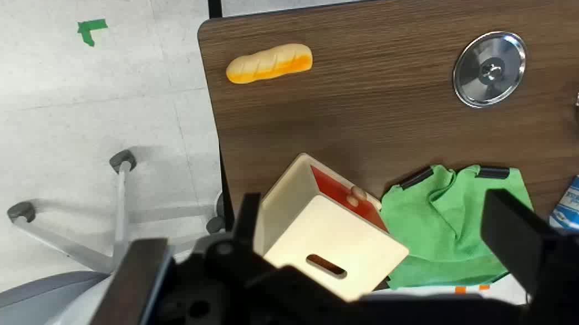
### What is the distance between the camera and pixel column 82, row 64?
About 124.7cm

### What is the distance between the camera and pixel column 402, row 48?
About 48.7cm

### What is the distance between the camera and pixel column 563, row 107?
About 54.5cm

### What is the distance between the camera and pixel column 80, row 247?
About 143.7cm

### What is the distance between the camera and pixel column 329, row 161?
About 55.7cm

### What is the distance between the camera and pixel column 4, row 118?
About 130.4cm

